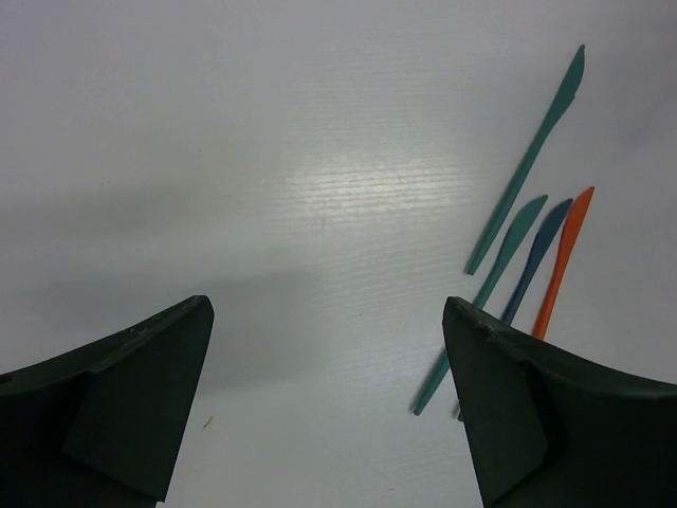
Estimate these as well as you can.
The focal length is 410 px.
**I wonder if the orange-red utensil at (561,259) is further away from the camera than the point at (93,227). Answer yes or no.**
yes

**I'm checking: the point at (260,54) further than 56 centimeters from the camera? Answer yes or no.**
no

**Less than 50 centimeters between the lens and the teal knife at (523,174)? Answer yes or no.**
yes

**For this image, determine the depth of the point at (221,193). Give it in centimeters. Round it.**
26

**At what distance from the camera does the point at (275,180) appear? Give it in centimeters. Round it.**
26

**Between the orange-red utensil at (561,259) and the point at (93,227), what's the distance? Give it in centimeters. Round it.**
32

